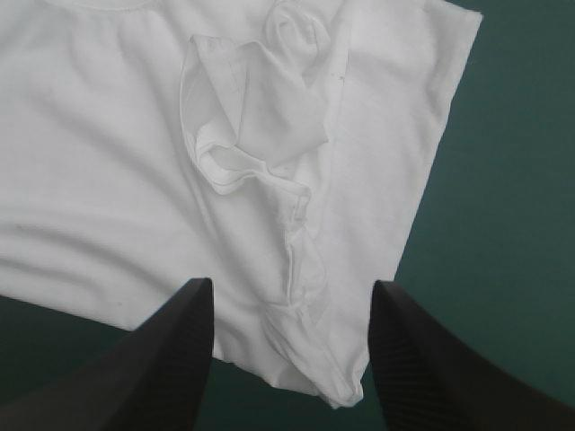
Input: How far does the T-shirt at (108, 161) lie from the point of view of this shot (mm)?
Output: 299
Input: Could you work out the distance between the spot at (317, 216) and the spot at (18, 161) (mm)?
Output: 205
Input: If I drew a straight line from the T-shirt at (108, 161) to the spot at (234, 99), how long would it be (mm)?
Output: 94
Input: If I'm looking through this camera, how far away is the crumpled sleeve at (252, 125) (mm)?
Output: 292
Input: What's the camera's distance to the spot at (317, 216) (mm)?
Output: 287
